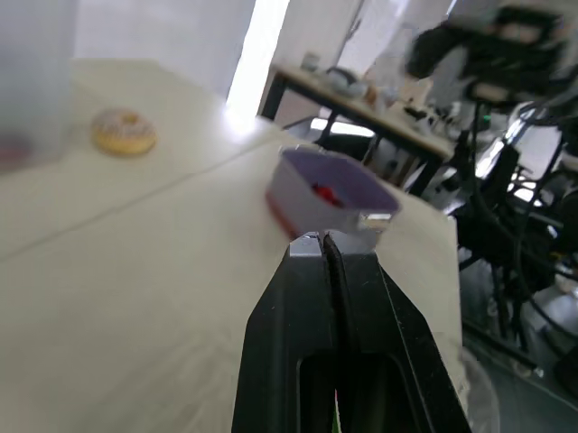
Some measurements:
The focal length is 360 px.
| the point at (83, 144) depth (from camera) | 17.2in |
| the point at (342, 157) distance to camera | 20.7in |
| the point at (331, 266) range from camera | 2.9in |
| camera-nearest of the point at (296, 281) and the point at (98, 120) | The point at (296, 281) |
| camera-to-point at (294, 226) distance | 16.5in |
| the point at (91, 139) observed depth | 17.8in |
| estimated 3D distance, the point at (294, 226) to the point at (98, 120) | 11.1in |
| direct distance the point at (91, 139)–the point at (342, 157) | 13.4in |
